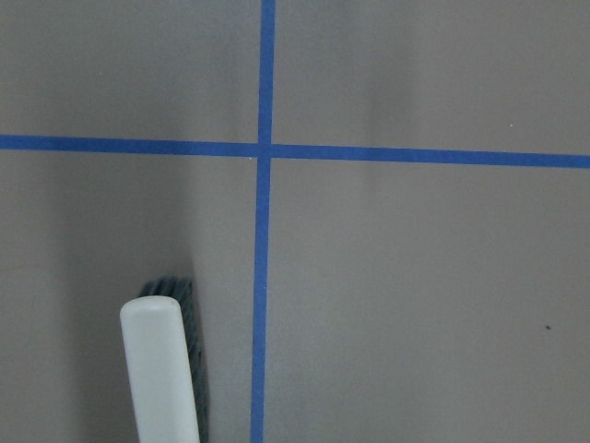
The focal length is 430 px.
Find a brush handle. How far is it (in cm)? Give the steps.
Location: (154, 341)
Opposite edges: (129, 375), (189, 366)
Size in pixels = √((189 - 129)² + (375 - 366)²) = 61 px
Real size ≈ 3.7 cm
Distance from the camera = focal length × real size / size in pixels = 430 × 3.7 / 61 = 26.1 cm
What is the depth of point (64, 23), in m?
0.297
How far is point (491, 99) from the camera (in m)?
0.325
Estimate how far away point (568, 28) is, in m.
0.324
